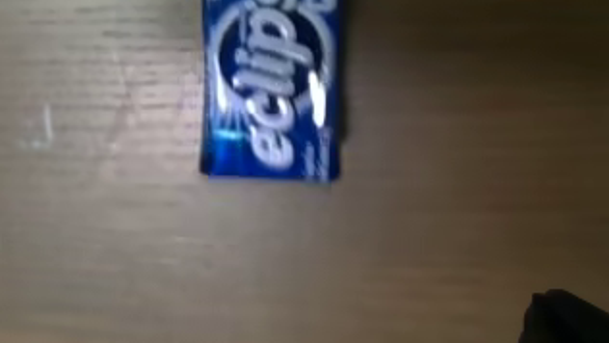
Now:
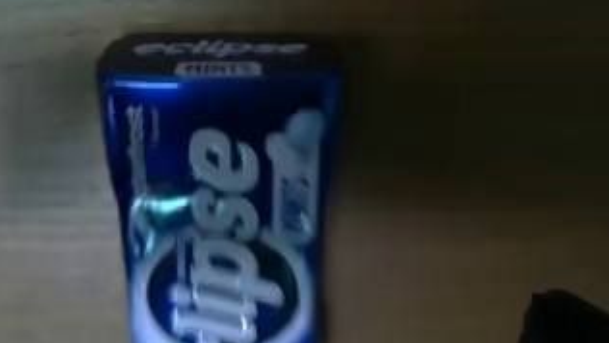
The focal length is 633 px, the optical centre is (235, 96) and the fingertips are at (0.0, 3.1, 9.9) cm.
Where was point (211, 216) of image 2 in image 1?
out of view
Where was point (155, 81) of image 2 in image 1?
out of view
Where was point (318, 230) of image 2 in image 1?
[338, 3]
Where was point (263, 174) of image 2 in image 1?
out of view
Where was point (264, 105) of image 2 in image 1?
out of view
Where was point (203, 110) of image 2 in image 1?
out of view
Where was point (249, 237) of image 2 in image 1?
[289, 8]
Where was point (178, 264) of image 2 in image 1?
[240, 30]
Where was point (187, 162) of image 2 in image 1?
out of view
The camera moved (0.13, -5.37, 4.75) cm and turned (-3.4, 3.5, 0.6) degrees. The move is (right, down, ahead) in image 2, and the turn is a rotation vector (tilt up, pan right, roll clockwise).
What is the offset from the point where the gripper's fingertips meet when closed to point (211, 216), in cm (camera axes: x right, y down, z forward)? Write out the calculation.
In image 1: out of view, so can't triangulate
Depth: about 10.4 cm
Right of the camera = (x - centre x) * depth / focal length = (211 - 235) * 10.4 / 633 = -0.4 cm
Down from the camera = (y - centre y) * depth / focal length = (216 - 96) * 10.4 / 633 = 2.0 cm
Offset = (right, down, depth) - fingertips = (-0.4, 2.0, 10.4) - (0.0, 3.1, 9.9) = (-0.4, -1.1, 0.5) cm
Would the fingertips close on that exact spot? maybe
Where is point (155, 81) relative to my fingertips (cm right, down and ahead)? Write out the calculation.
In image 1: out of view, so can't triangulate
Depth: about 9.6 cm
Right of the camera = (x - centre x) * depth / focal length = (155 - 235) * 9.6 / 633 = -1.2 cm
Down from the camera = (y - centre y) * depth / focal length = (81 - 96) * 9.6 / 633 = -0.2 cm
Offset = (right, down, depth) - fingertips = (-1.2, -0.2, 9.6) - (0.0, 3.1, 9.9) = (-1.2, -3.3, -0.3) cm
Would the fingertips close on that exact spot? no
